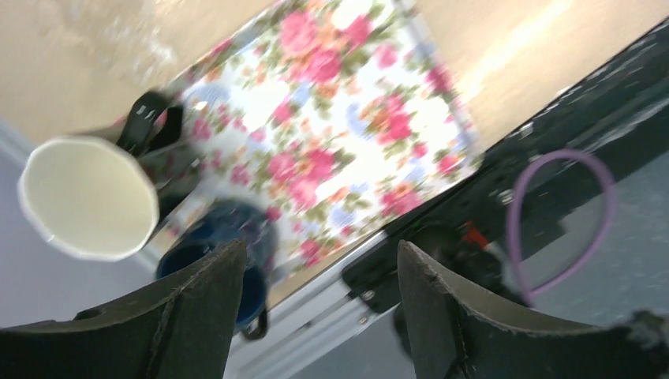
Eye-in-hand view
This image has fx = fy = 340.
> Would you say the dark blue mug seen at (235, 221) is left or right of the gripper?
For alignment with the dark blue mug seen at (235, 221), the direction of travel is left.
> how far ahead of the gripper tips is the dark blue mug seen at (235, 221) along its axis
The forward distance from the fingertips along the approach axis to the dark blue mug seen at (235, 221) is 3.8 in.
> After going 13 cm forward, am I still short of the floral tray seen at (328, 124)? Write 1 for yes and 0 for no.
1
